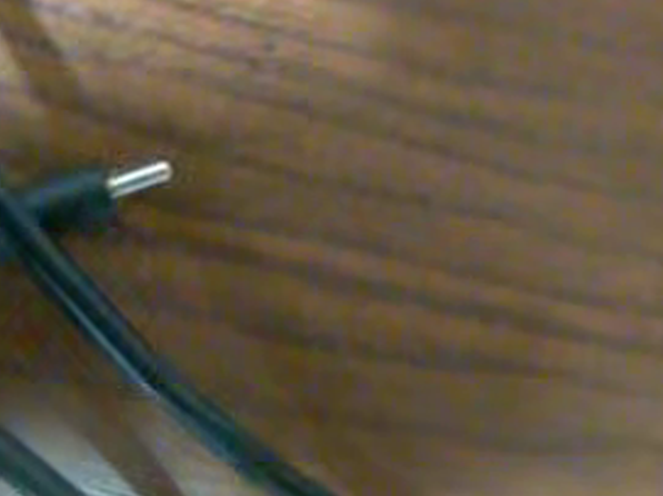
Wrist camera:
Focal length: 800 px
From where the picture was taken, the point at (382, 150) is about 4 in away.
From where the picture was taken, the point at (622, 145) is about 5 in away.
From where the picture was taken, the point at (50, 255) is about 4 in away.
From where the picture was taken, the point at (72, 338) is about 4 in away.
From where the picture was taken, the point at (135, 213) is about 4 in away.
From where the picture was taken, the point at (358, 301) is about 4 in away.
